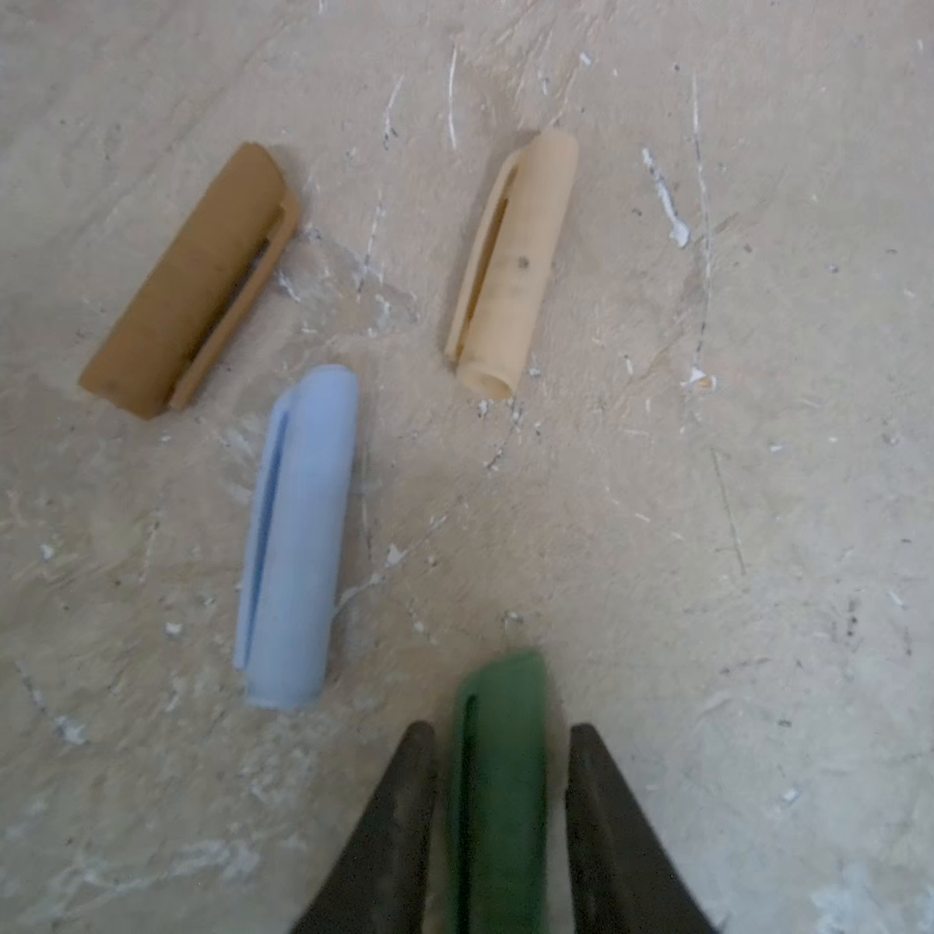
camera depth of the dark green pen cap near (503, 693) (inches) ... 4
